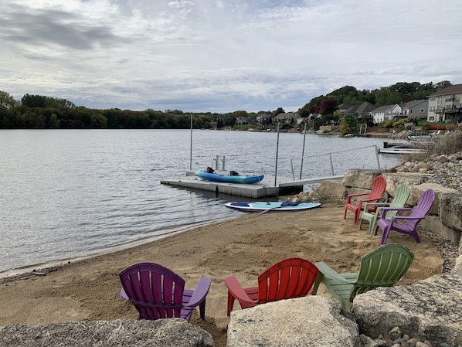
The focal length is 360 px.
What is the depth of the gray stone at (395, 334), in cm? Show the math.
Opposite edges: (389, 337), (401, 330)
True size ≈ 9.6 cm
Apparent size = √((401 − 389)² + (337 − 330)²) = 14 px
Depth = focal length × true size ÷ apparent size = 360 × 9.6 ÷ 14 = 246.9 cm
